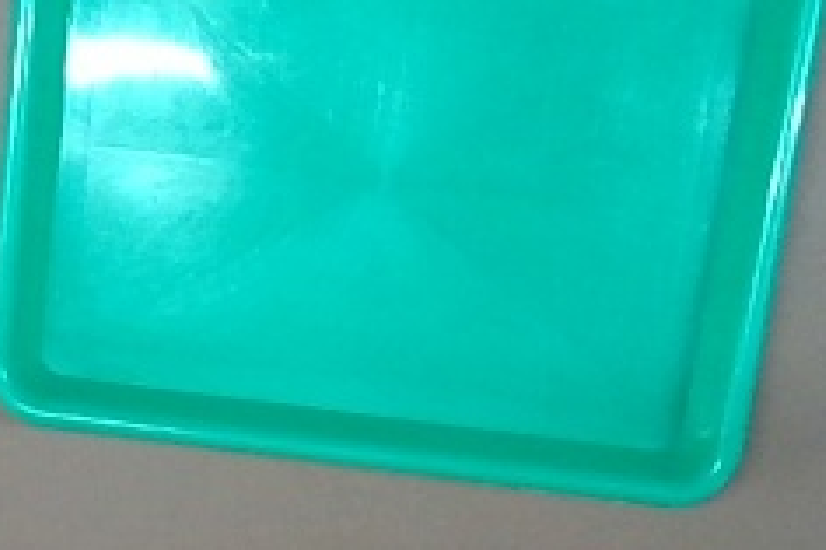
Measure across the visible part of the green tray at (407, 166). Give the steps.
True size ≈ 33.7 cm
Edge pixels: (6, 130), (786, 213)
Apparent size = √((786 − 6)² + (213 − 130)²) = 784 px
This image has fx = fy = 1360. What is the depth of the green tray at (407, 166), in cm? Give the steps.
Distance from the camera = focal length × true size ÷ apparent size = 1360 × 33.7 ÷ 784 = 58.5 cm
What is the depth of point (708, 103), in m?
0.588
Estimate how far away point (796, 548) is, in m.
0.624
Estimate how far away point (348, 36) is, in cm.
59.4
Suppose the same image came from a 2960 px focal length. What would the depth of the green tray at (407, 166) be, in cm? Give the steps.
Distance from the camera = focal length × true size ÷ apparent size = 2960 × 33.7 ÷ 784 = 127.2 cm
